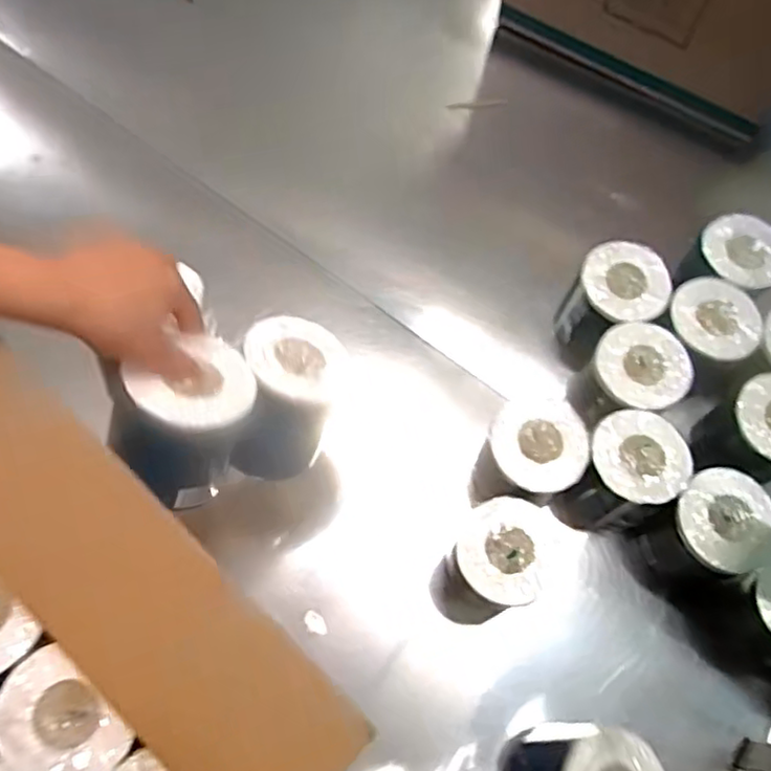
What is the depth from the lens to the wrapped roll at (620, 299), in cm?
77.4
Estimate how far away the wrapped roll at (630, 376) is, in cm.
73.4
